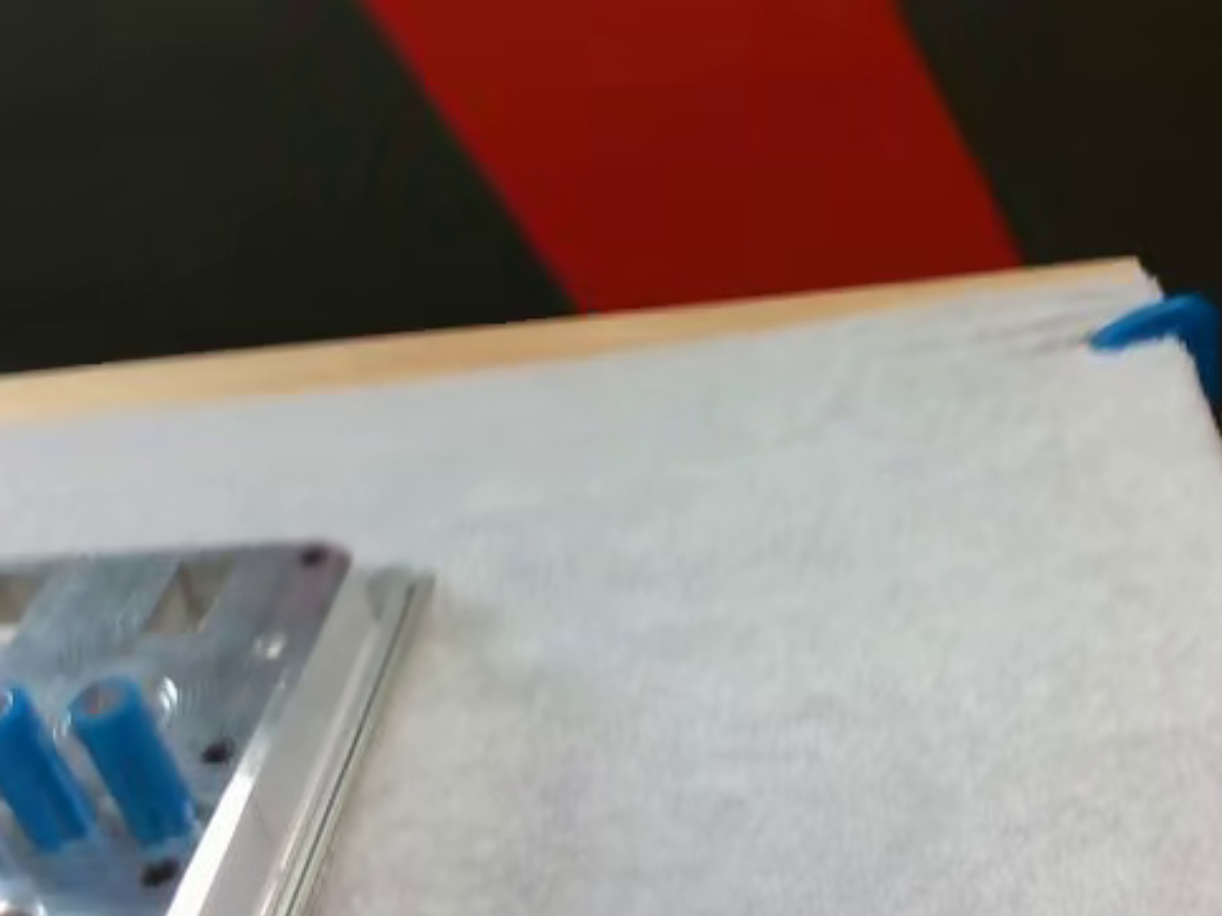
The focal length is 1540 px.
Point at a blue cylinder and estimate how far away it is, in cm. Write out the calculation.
Location: (110, 719)
Edges: (89, 684), (179, 837)
Size in the image = √((179 - 89)² + (837 - 684)²) = 178 px
Physical size ≈ 4.9 cm
Distance from the camera = focal length · physical size / size in the image = 1540 · 4.9 / 178 = 42.4 cm
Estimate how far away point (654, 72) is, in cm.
98.6
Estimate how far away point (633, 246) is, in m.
1.063
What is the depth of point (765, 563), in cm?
58.9
